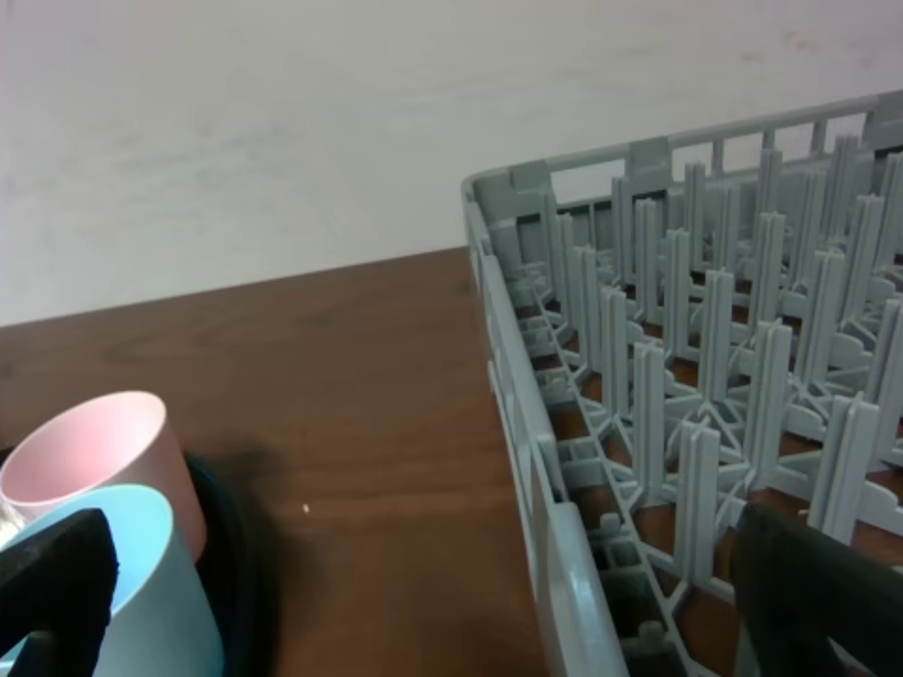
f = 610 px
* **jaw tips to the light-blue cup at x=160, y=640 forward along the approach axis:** 2.9 inches
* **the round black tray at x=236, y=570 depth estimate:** 11.3 inches
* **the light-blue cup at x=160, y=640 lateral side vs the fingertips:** left
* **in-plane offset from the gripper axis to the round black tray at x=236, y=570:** left 3.5 inches and down 5.8 inches
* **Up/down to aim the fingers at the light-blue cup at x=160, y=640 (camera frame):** down
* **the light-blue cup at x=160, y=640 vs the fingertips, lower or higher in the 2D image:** lower
